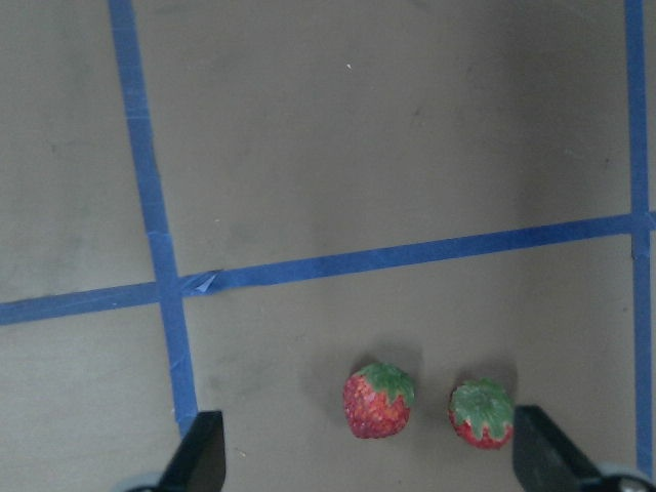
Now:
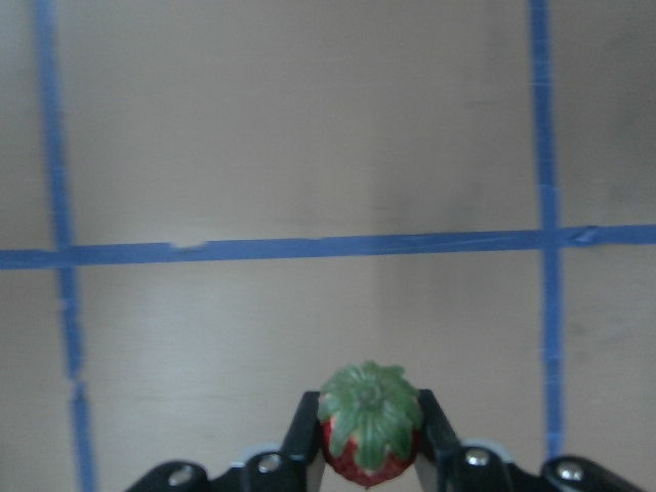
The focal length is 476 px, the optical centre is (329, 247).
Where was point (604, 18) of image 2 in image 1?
[201, 39]
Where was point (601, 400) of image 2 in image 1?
[248, 453]
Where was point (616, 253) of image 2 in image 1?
[246, 299]
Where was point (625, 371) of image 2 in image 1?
[272, 421]
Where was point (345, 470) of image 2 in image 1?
moved
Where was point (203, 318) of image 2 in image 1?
out of view
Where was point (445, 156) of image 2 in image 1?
[29, 206]
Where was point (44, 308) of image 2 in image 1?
out of view
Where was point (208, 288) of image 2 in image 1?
out of view
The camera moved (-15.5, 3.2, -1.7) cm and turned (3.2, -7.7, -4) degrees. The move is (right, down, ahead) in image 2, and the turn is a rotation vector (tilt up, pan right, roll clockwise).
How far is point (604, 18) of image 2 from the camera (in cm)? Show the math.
Match in image 1: (201, 39)
Lens distortion: small
Corrected for the turn = (201, 39) rotated by (-3.2, 7.7, 4) degrees = (283, 69)
Parallax in x = 283 - 604 = -321 px
Pixels from centre = 283 - 329 = -46 px
Depth = (focal length * move right - pixels from centre * move ahead) / parallax = (476 * (-15.5) - (-46) * (-1.7)) / (-321) = (-7378 - 78.2) / (-321) = -7456.2 / (-321) = 23.2 cm
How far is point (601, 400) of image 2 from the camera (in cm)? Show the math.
Match in image 1: (248, 453)
Lens distortion: small
Corrected for the turn = (248, 453) rotated by (-3.2, 7.7, 4) degrees = (296, 478)
Parallax in x = 296 - 601 = -305 px
Pixels from centre = 296 - 329 = -33 px
Depth = (focal length * move right - pixels from centre * move ahead) / parallax = (476 * (-15.5) - (-33) * (-1.7)) / (-305) = (-7378 - 56.1) / (-305) = -7434.1 / (-305) = 24.4 cm
